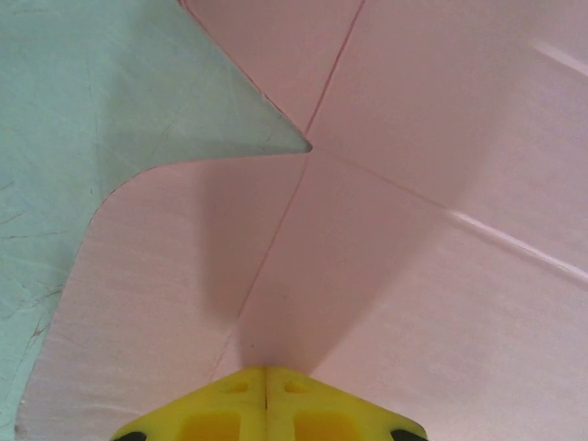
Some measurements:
To aim the arm at the sheet at pixel (398, 250), jog it 3cm to the right and 3cm up.
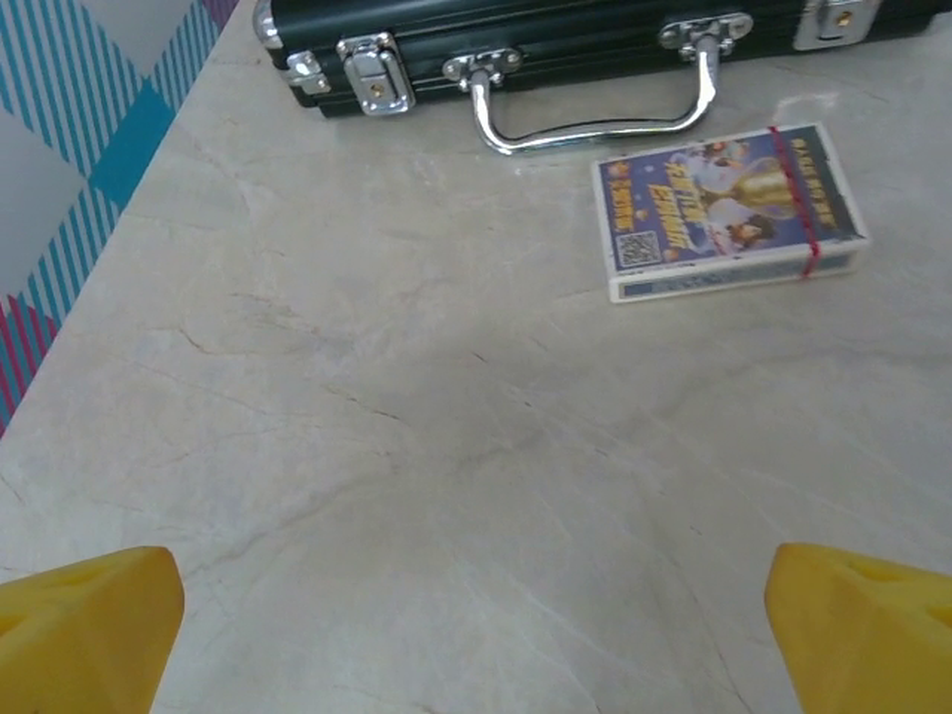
To aim the arm at the card deck at pixel (728, 208), jog it 10cm to the right and 3cm up.
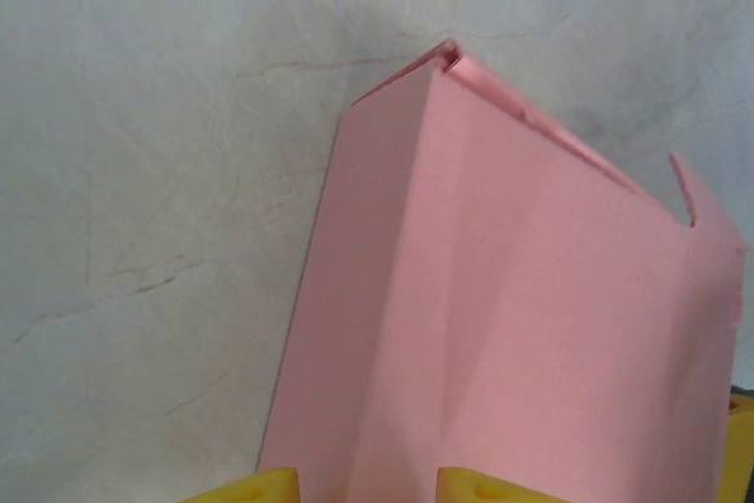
To aim the arm at the paper box at pixel (510, 318), jog it 3cm to the right and 2cm up.
